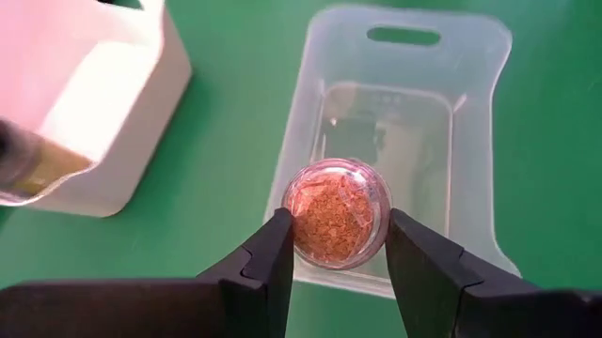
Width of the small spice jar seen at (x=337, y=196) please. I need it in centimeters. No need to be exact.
Roughly 3 cm.

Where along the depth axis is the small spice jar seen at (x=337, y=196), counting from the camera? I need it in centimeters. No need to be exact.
Roughly 10 cm.

